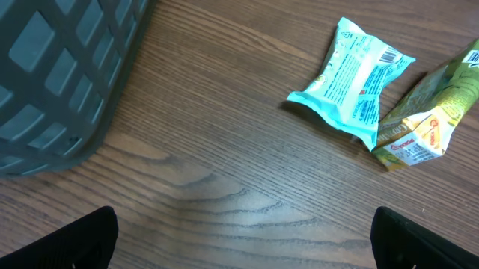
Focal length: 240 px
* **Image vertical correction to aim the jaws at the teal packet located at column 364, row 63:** Up
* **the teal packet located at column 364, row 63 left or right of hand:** Right
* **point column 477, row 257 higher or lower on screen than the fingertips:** Lower
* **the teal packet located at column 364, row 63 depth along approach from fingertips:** 6.6 inches
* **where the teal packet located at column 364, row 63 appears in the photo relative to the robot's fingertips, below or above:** Above
